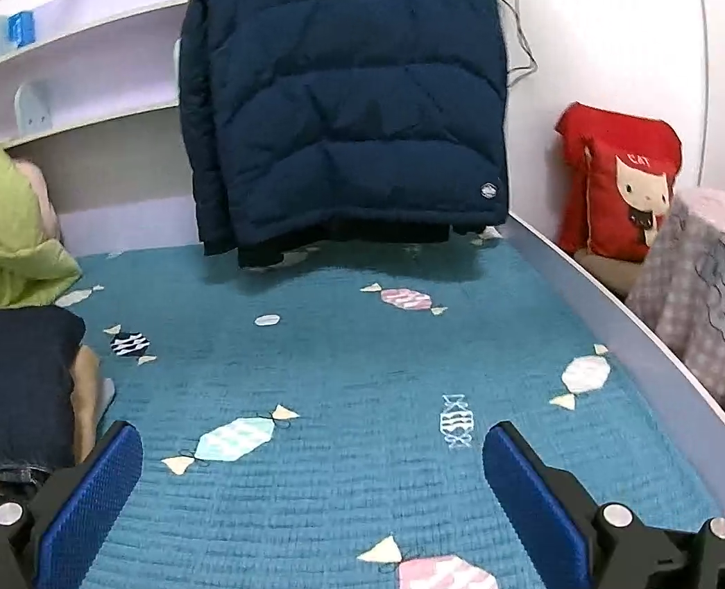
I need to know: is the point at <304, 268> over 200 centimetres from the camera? No
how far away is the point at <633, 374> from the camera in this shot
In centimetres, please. 54.0
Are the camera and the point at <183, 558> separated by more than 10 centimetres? Yes
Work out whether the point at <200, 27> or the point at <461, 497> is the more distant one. point at <200, 27>
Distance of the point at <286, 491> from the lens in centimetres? 41.8
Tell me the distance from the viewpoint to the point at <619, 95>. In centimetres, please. 99.9
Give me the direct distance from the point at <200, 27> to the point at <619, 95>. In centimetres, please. 112.3
